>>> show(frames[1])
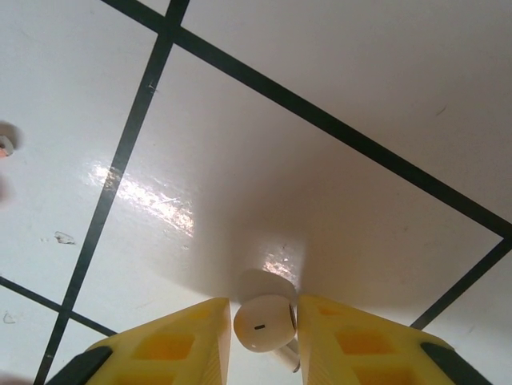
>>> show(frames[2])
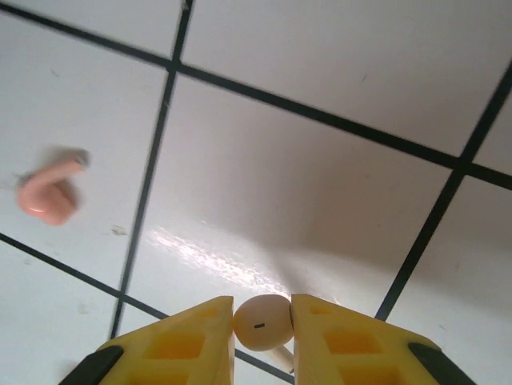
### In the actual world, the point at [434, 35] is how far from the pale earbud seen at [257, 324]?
9.6 centimeters

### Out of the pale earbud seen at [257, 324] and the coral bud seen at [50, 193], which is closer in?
The pale earbud

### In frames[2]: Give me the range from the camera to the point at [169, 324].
7.3 centimeters

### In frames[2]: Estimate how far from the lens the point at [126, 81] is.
11.6 centimeters

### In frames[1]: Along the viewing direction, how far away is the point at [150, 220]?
9.2 centimeters

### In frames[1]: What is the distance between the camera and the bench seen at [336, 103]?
7.3 centimeters

